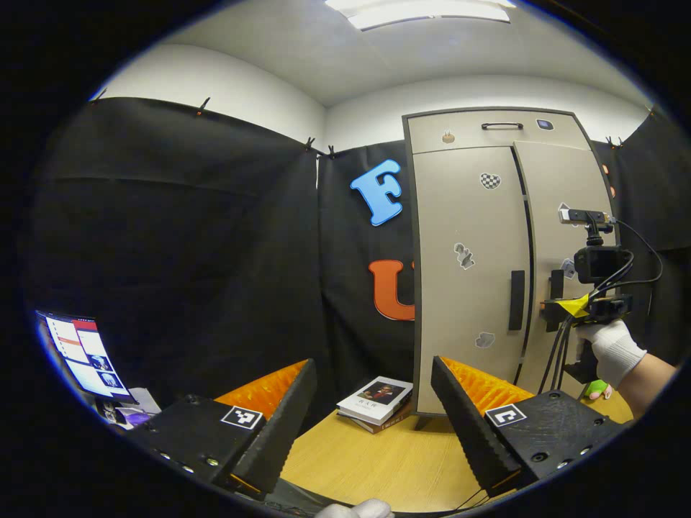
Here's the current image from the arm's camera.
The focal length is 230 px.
What distance separates the spot at pixel <247, 107> from the camera (inches)?
=> 42.0 in from the camera.
How far is the spot at pixel <348, 115> from me, looking through this camera (inches)?
=> It's 61.7 in away.
How distant is the spot at pixel <348, 115> from the spot at pixel <456, 282> (inches)?
=> Around 70.9 in, point to point.
